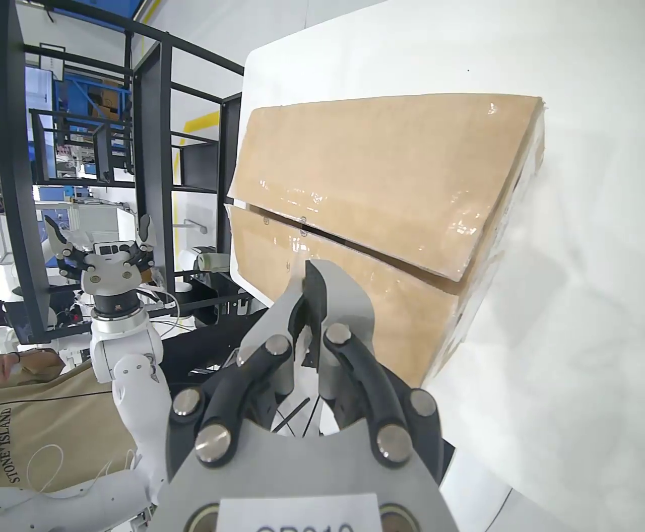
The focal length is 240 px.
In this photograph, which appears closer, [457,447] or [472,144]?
[472,144]

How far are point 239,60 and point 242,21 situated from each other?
23.9cm

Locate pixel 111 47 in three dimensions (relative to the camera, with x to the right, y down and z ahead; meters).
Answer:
(-2.544, -2.804, 2.759)

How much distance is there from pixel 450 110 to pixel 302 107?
16.5 centimetres

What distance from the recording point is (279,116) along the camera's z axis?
29.2 centimetres

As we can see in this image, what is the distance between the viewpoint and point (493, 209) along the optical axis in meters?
0.151

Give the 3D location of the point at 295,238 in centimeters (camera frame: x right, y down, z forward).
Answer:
(-2.1, -3.2, 28.0)

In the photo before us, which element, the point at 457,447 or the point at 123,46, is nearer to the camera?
the point at 457,447

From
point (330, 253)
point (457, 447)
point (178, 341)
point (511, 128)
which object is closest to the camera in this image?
point (511, 128)

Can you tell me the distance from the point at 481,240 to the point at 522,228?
175 millimetres

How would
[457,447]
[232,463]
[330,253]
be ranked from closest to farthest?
1. [232,463]
2. [330,253]
3. [457,447]

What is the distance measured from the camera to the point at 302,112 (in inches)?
10.45

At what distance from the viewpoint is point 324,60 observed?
425 millimetres

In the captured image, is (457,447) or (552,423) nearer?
(552,423)

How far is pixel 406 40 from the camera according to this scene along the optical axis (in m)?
0.323

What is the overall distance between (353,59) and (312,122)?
0.239 metres

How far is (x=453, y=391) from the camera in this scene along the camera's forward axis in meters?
0.346

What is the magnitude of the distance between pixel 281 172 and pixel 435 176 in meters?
0.182

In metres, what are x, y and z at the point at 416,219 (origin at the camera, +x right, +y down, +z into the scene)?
(0.078, -0.036, 0.184)

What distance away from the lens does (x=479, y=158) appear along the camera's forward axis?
0.154 m

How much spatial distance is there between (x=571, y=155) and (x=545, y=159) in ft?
0.073

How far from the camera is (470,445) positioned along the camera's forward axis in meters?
0.328

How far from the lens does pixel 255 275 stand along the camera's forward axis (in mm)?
365
